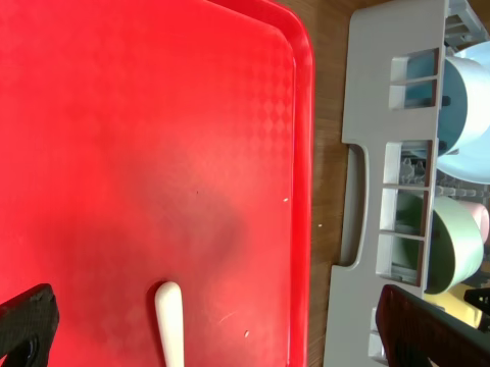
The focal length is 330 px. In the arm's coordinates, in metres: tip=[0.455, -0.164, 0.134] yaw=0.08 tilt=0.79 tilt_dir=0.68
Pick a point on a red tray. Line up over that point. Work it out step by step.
Red tray: pixel (118, 110)
Where the gripper would land: (72, 229)
Gap right in the image ≈ 0.029 m
Gap up in the image ≈ 0.078 m
Image right, in the arm's axes = (cos(yaw), sin(yaw)) = (cos(0.08), sin(0.08)) = (0.997, 0.080)
Image up, in the arm's axes = (-sin(yaw), cos(yaw)) = (-0.080, 0.997)
Move = gap right * image right + gap up * image up = 0.029 * (0.997, 0.080) + 0.078 * (-0.080, 0.997) = (0.023, 0.080) m
Target = tip + move = (0.455, -0.164) + (0.023, 0.080) = (0.478, -0.084) m
Distance to move = sqrt(0.023^2 + 0.080^2) = 0.083 m
Lined up before the move (within 0.02 m)? 0.083 >= 0.02, so no
